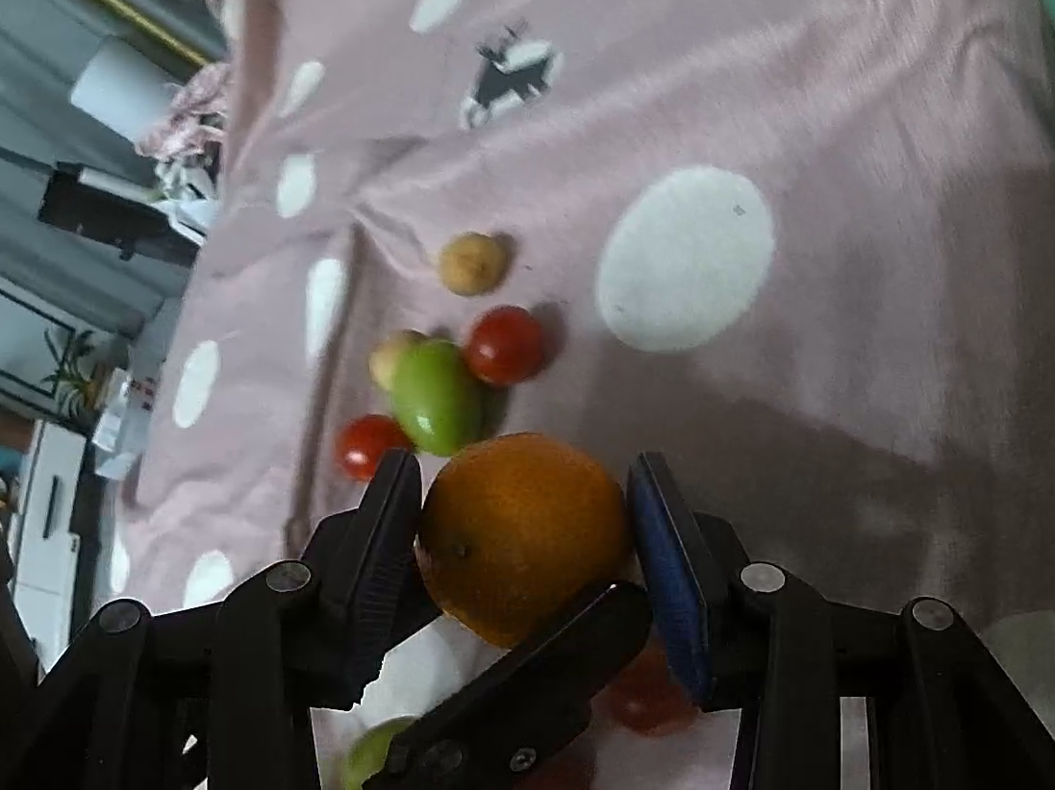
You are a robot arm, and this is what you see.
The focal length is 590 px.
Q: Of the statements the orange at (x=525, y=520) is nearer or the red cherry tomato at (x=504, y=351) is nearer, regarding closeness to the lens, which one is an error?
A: the red cherry tomato is nearer
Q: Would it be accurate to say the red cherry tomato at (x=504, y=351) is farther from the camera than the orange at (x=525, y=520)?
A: yes
